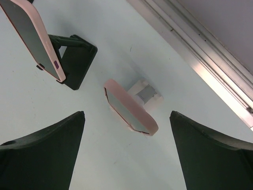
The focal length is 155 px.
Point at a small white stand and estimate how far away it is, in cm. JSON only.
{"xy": [148, 95], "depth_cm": 32.4}
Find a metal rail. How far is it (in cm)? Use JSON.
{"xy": [205, 66], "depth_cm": 30.6}
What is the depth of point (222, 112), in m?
0.293
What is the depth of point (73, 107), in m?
0.380
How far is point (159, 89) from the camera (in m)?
0.319
